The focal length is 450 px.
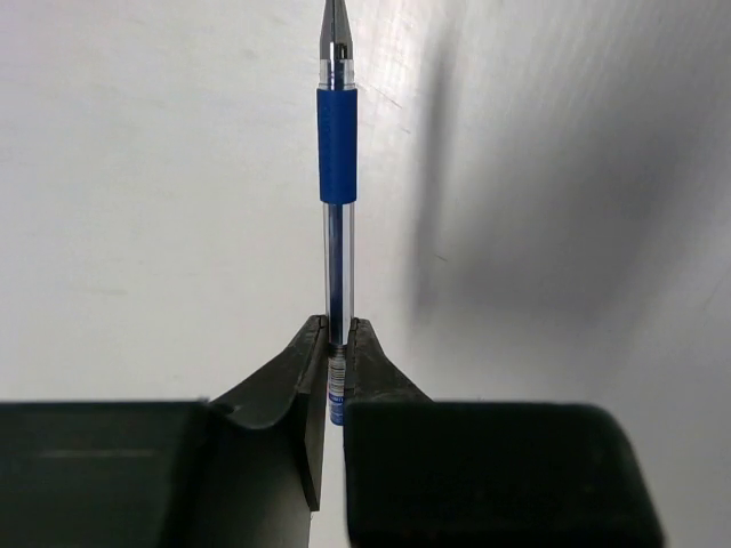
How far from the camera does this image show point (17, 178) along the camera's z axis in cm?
24.9

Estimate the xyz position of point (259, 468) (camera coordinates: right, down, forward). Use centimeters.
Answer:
(-1.1, 2.2, 5.2)

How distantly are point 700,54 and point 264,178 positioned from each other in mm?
173

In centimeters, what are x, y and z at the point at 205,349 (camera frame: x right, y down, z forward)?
(-9.1, 4.3, 26.9)

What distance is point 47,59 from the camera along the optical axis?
0.699ft

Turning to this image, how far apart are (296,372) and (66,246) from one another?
23.2 cm

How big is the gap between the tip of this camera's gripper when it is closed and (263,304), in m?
0.10

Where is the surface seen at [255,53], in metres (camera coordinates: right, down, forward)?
(-0.043, -0.095, 0.187)

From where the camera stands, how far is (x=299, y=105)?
0.19 metres

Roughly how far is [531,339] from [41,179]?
272 mm

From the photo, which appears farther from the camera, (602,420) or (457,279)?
(457,279)

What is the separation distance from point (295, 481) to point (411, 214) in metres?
0.15

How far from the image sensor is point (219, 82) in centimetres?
19.6

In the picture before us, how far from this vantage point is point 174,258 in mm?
245

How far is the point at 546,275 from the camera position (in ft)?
0.64

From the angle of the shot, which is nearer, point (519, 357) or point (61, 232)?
point (519, 357)

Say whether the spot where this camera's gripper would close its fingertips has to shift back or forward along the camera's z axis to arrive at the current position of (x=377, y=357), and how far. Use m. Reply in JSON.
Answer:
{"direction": "back", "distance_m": 0.044}

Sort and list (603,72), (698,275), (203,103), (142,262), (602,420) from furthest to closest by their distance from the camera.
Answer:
(142,262)
(203,103)
(698,275)
(603,72)
(602,420)

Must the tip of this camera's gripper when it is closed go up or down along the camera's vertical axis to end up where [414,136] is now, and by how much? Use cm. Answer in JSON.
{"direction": "up", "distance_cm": 7.5}

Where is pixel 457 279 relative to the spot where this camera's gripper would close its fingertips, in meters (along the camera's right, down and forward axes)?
(0.052, -0.016, 0.058)

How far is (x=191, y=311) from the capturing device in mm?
258

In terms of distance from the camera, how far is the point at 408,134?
7.29 inches

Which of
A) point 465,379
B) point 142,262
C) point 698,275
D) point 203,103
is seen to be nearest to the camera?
point 698,275

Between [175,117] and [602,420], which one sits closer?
[602,420]

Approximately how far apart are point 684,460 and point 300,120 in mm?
244

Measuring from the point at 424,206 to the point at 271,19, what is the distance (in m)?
0.10

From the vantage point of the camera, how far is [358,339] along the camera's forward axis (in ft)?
0.39
